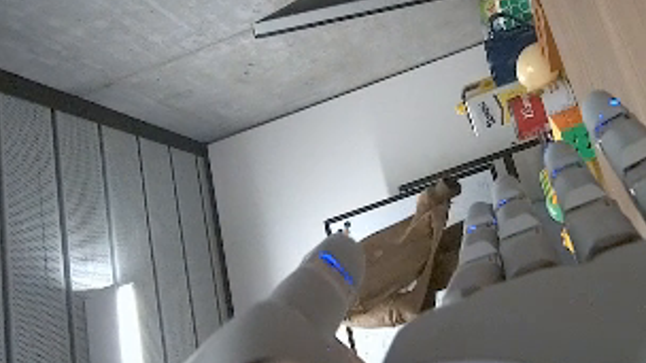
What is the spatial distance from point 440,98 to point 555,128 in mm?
1760

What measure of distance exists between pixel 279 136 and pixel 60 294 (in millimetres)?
1161

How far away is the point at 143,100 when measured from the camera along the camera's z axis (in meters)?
2.23

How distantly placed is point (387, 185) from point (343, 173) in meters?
0.25

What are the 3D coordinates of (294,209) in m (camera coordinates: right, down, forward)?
(-0.123, 0.127, 2.555)

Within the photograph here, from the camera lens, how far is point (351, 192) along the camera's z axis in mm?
2439

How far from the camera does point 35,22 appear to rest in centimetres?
168.3

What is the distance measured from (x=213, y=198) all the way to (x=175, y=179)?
0.924 feet

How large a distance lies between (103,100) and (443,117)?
1.47 metres

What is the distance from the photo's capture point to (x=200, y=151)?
108.46 inches

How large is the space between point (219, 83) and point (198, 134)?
505mm

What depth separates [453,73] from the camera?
2.30 metres

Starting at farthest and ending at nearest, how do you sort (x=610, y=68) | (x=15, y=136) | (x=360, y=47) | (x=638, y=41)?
(x=360, y=47)
(x=15, y=136)
(x=610, y=68)
(x=638, y=41)

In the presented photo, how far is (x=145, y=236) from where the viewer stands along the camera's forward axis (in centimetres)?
225.5

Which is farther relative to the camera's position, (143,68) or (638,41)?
(143,68)

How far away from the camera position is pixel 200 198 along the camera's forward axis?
2651 mm

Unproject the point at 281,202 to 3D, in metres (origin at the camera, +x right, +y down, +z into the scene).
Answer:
(-0.189, 0.097, 2.589)

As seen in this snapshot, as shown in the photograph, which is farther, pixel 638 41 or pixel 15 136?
pixel 15 136

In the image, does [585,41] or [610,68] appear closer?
[610,68]

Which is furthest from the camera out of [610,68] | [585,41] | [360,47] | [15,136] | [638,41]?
[360,47]

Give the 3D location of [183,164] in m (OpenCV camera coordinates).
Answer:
(-0.663, -0.087, 2.611)

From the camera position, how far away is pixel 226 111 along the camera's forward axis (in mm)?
2462

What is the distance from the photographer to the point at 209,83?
220.0 cm
